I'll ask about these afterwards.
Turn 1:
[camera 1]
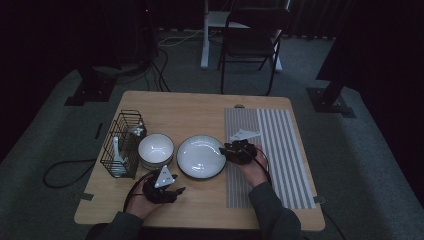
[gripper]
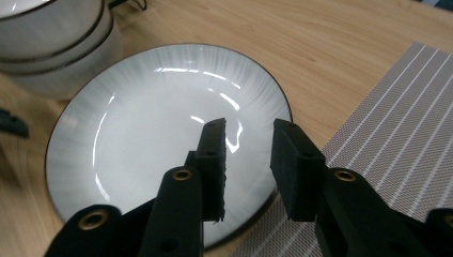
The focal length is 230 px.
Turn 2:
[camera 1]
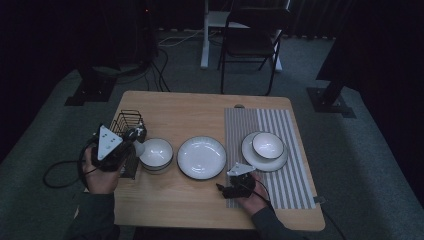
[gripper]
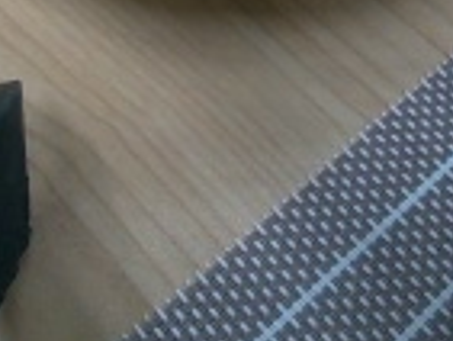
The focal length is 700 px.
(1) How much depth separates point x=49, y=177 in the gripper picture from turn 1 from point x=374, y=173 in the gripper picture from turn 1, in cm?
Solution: 3.0
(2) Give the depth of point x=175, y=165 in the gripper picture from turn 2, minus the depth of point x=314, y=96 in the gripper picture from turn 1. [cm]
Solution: -12.7
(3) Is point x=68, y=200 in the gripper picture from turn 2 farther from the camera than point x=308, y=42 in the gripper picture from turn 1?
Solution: no
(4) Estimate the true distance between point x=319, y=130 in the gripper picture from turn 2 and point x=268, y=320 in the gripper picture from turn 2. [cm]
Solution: 3.1
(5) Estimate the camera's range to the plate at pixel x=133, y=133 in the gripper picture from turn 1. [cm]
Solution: 21.2
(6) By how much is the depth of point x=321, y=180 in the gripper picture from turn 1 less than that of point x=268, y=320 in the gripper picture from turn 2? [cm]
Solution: 2.7
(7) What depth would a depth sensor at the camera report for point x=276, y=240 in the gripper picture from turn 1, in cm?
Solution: 16.7
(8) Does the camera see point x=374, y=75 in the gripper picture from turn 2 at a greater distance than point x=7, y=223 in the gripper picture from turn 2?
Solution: yes
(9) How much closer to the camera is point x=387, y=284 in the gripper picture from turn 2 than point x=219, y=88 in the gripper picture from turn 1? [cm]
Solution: 12.3
